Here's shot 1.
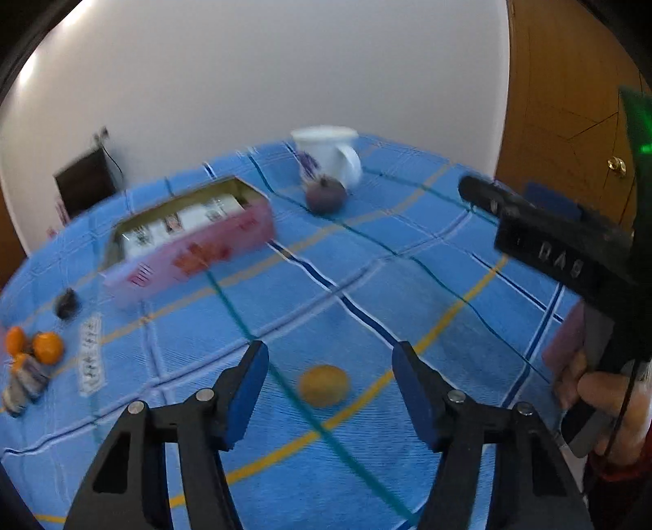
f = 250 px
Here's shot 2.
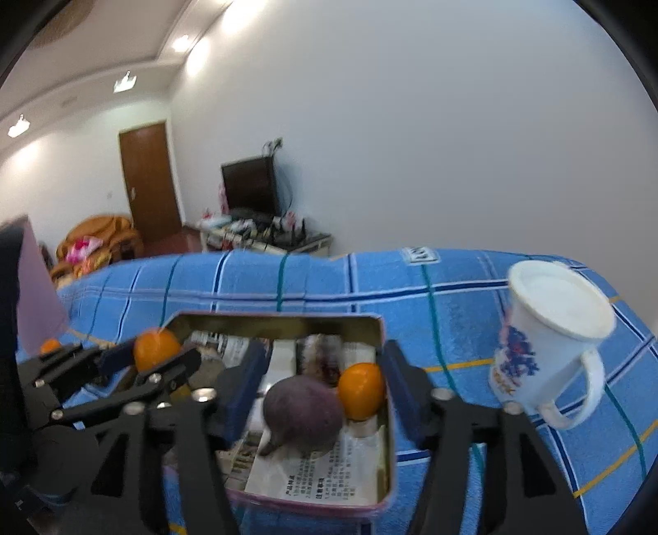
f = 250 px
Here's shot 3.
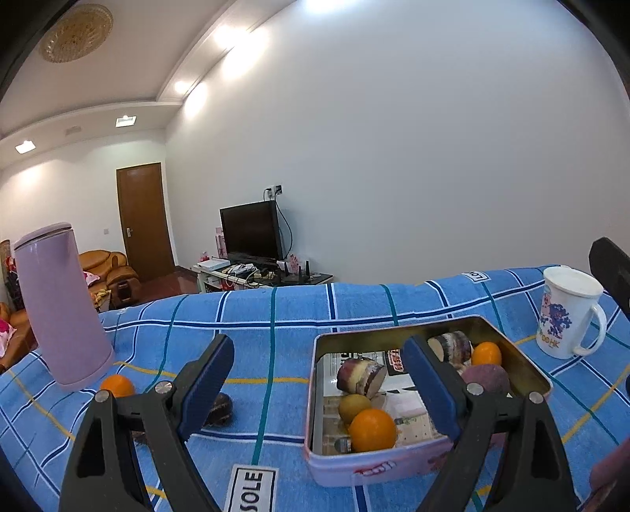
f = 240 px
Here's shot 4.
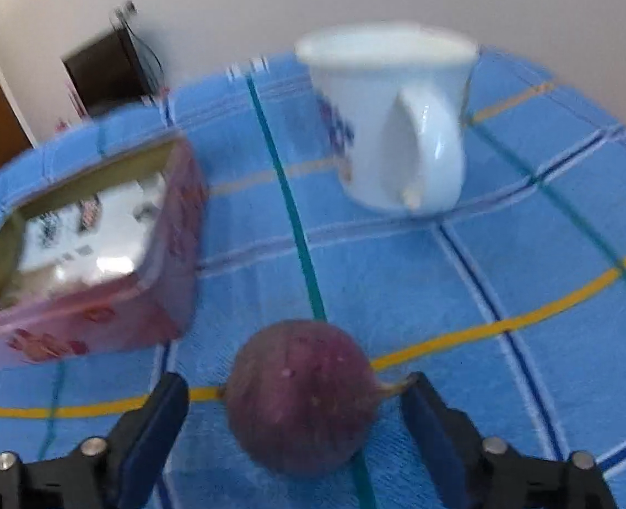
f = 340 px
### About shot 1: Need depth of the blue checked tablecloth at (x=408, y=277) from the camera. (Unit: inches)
8.5

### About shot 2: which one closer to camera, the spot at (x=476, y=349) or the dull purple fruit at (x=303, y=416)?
dull purple fruit at (x=303, y=416)

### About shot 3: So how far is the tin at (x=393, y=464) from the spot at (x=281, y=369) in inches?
6.8

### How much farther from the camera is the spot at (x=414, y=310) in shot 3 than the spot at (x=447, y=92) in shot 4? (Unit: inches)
6.1

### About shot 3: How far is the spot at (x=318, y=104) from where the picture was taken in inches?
51.5

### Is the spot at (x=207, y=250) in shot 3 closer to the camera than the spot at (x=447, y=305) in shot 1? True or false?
False.

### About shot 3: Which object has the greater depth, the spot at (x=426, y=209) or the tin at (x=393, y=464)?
spot at (x=426, y=209)

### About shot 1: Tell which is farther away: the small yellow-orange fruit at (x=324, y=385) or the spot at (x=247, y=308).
spot at (x=247, y=308)

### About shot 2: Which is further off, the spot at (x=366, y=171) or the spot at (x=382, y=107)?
spot at (x=366, y=171)

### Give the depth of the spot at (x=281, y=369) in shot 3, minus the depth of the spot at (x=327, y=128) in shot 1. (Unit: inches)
-4.0

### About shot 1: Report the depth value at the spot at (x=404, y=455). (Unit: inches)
4.4

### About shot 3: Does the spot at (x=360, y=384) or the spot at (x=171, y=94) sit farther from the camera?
spot at (x=171, y=94)

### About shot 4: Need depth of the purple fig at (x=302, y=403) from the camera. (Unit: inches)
3.6

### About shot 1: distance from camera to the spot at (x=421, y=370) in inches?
3.4

